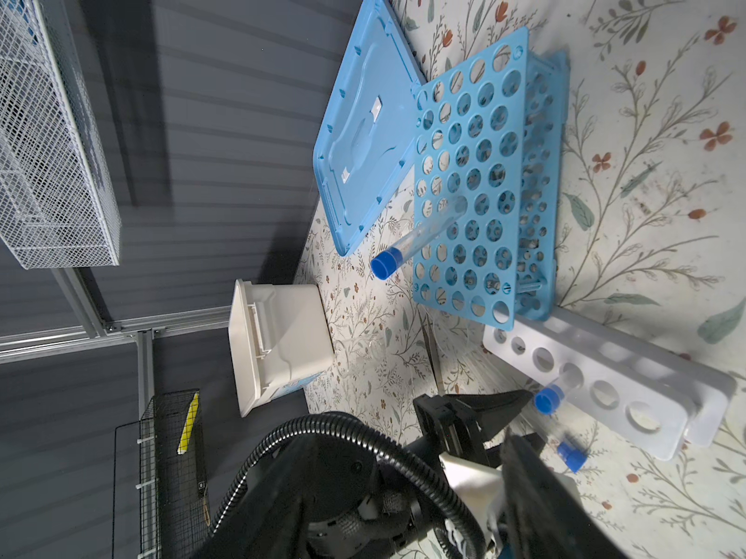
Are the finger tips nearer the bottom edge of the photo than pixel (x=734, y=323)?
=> Yes.
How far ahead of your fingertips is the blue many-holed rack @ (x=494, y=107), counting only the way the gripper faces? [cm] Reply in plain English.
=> Counting only the direction the gripper points, the blue many-holed rack @ (x=494, y=107) is ahead of the jaw tips by 20.4 centimeters.
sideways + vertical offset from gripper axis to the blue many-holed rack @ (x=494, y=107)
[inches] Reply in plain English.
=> To line the gripper up with the blue many-holed rack @ (x=494, y=107) in its own frame, it should move 2.7 inches right and 3.4 inches up.
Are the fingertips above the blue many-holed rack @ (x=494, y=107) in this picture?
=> No.
